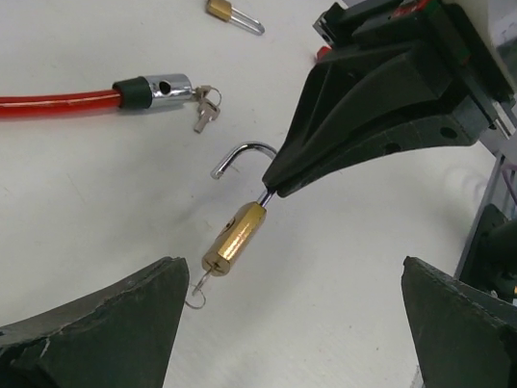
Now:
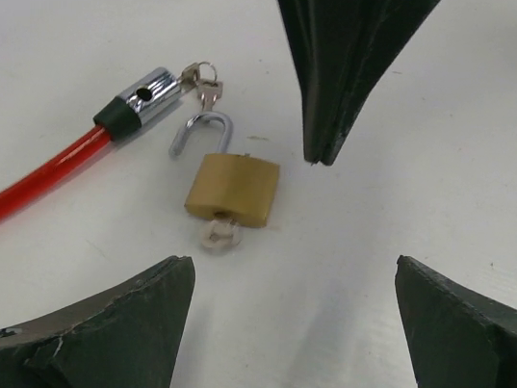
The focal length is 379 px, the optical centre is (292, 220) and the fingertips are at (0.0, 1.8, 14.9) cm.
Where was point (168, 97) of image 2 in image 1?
[178, 99]
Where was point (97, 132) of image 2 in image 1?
[112, 94]
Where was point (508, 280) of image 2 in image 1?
[356, 341]
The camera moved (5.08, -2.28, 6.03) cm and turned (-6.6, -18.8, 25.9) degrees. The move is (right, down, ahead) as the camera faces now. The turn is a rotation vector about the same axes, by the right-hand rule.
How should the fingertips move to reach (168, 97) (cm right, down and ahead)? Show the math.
Match in image 1: (178, 99)
Lens distortion: small
Without the rotation = (178, 99) rotated by (6.6, 18.8, -25.9) degrees = (251, 94)
Disparity in x = 251 − 168 = 83 px
Pixels from centre = 251 − 292 = -41 px
Depth = (focal length × move right − pixels from centre × move ahead) / disparity = (379 × 5.08 − (-41) × 6.03) / 83 = (1925.32 − (-247.23)) / 83 = 2172.55 / 83 = 26.2 cm
Right of the camera = (x − centre x) × depth / focal length = (168 − 292) × 26.2 / 379 = -8.6 cm
Down from the camera = (y − centre y) × depth / focal length = (97 − 220) × 26.2 / 379 = -8.5 cm
From the fingertips = (right, down, depth) − fingertips = (-8.6, -8.5, 26.2) − (0.0, 1.8, 14.9) = (-8.6, -10.3, 11.3) cm
Between the fingers? no
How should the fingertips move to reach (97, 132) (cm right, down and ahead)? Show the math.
Match in image 1: (112, 94)
Lens distortion: small
Without the rotation = (112, 94) rotated by (6.6, 18.8, -25.9) degrees = (199, 121)
Disparity in x = 199 − 97 = 102 px
Pixels from centre = 199 − 292 = -93 px
Depth = (focal length × move right − pixels from centre × move ahead) / disparity = (379 × 5.08 − (-93) × 6.03) / 102 = (1925.32 − (-560.79)) / 102 = 2486.11 / 102 = 24.4 cm
Right of the camera = (x − centre x) × depth / focal length = (97 − 292) × 24.4 / 379 = -12.6 cm
Down from the camera = (y − centre y) × depth / focal length = (132 − 220) × 24.4 / 379 = -5.7 cm
From the fingertips = (right, down, depth) − fingertips = (-12.6, -5.7, 24.4) − (0.0, 1.8, 14.9) = (-12.6, -7.5, 9.5) cm
Between the fingers? no
